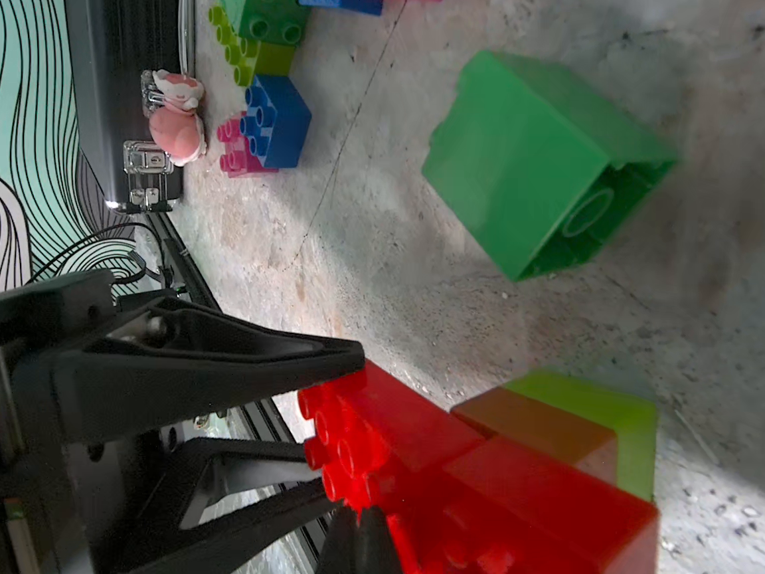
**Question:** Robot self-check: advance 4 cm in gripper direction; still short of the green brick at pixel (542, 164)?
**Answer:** no

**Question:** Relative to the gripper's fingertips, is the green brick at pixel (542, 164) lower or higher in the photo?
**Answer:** higher

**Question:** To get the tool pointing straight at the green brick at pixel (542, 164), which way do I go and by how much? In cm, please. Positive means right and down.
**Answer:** +3.8, -6.6

